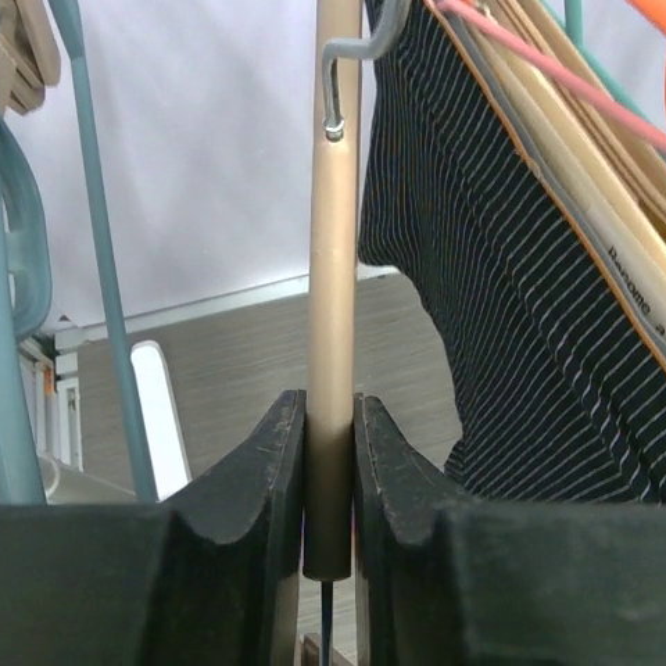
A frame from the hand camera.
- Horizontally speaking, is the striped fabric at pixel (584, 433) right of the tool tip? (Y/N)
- Y
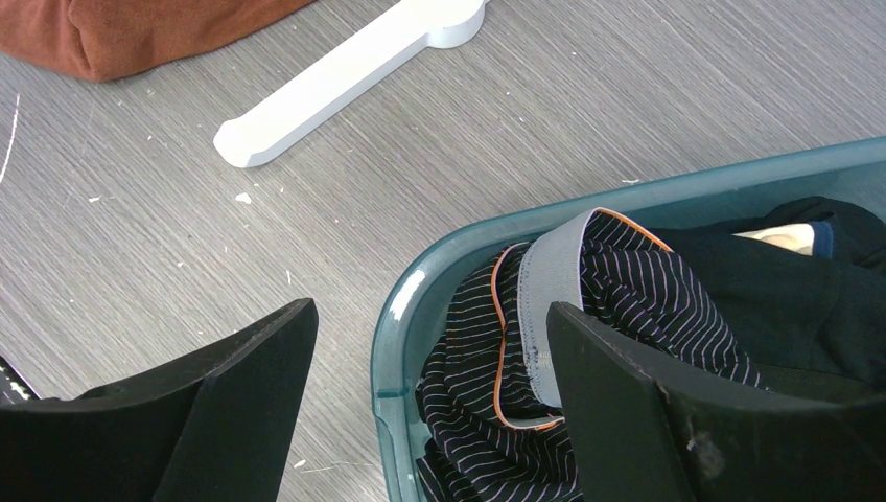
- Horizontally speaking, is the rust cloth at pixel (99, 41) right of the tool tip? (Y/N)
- N
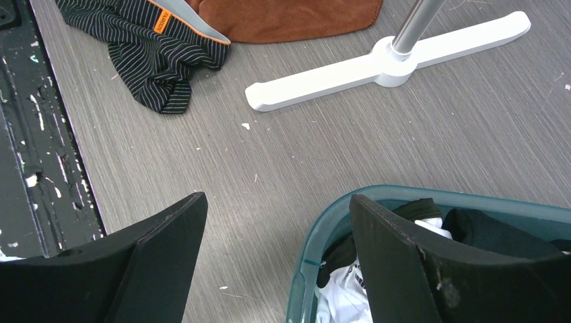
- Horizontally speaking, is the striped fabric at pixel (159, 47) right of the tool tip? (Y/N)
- N
